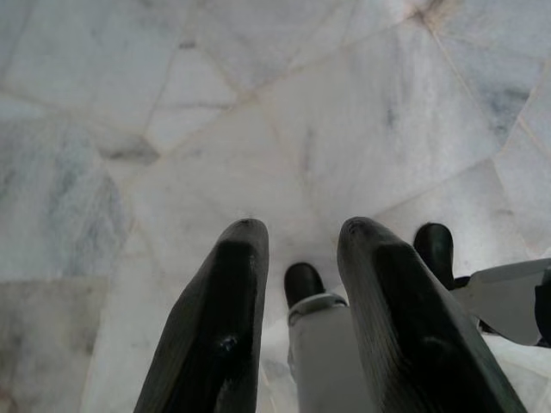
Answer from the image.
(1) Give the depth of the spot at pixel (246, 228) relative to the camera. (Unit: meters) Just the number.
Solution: 0.087
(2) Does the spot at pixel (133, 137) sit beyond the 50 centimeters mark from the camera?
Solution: Yes.
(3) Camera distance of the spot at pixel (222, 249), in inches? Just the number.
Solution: 3.0
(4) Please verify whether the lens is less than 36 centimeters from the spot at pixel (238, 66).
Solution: No.
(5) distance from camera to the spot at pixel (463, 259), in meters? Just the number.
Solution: 0.675
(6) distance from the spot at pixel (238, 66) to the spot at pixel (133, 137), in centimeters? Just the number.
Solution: 26.4
